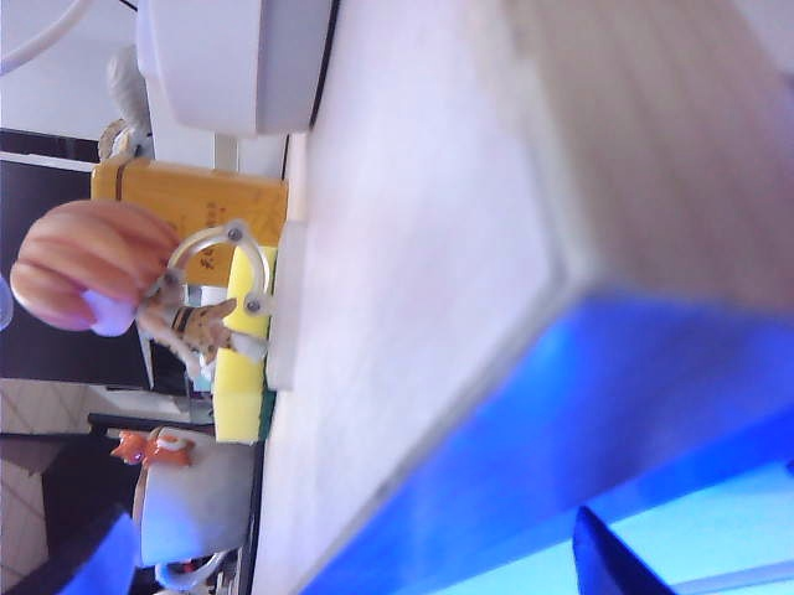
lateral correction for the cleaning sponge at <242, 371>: Left
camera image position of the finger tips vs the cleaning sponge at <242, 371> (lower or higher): Lower
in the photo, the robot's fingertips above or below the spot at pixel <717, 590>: Above
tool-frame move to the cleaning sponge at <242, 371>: Left by 81 mm; down by 110 mm; forward by 172 mm
